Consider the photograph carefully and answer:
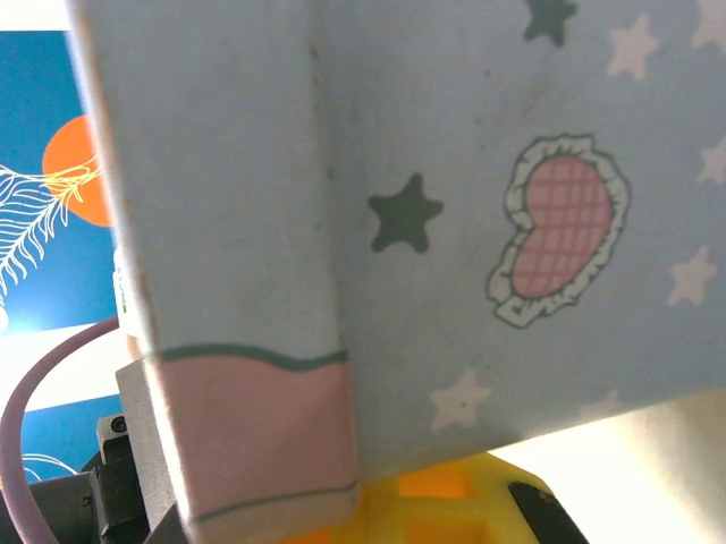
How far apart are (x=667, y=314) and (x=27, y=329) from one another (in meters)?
0.812

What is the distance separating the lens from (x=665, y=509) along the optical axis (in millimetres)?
79

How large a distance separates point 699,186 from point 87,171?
0.741 m

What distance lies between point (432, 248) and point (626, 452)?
6.9 cm

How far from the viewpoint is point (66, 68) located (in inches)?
23.82

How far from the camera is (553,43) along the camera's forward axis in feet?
0.144

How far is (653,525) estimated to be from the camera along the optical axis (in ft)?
0.270

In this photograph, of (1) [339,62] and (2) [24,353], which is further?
(2) [24,353]

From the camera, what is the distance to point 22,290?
647mm

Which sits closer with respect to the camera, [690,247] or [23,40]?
[690,247]

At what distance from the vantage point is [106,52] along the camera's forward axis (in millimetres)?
35

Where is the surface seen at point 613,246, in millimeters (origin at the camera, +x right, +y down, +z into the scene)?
(30, -3, 53)

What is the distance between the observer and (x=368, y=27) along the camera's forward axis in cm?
4.0

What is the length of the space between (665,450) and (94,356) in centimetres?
78.3

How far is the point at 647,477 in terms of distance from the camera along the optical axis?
0.082 meters

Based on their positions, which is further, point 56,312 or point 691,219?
point 56,312

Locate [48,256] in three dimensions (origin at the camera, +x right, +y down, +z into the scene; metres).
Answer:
(-0.459, -0.023, 0.648)

